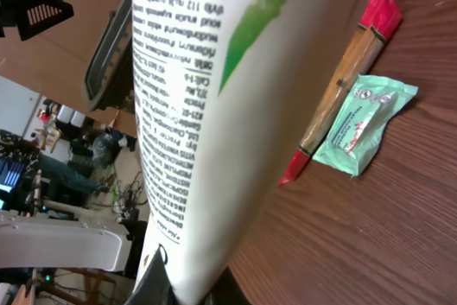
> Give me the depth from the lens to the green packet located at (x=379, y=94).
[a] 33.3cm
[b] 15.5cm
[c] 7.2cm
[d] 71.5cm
a
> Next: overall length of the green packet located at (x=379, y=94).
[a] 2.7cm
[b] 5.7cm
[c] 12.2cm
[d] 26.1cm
c
